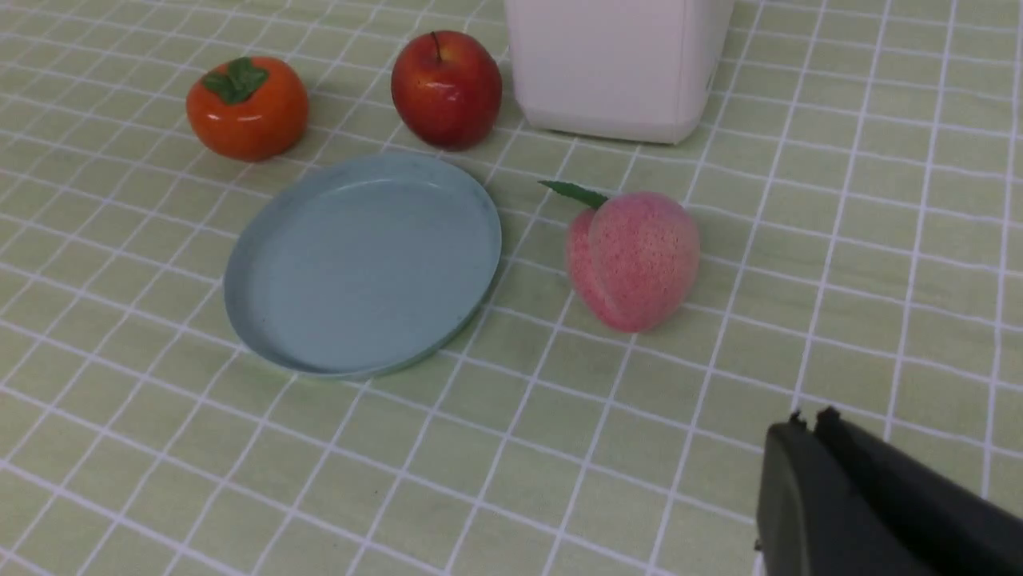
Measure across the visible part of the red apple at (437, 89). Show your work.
True size ≈ 7.8 cm
Edge pixels: (390, 84), (500, 96)
Size in pixels = √((500 − 390)² + (96 − 84)²) = 111 px
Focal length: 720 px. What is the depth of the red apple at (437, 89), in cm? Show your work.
Depth = focal length × true size / size in pixels = 720 × 7.8 / 111 = 50.6 cm
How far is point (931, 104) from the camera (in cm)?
51.2
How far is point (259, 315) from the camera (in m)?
0.481
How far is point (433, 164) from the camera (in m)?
0.527
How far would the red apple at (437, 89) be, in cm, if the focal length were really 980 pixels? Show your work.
Depth = focal length × true size / size in pixels = 980 × 7.8 / 111 = 68.9 cm
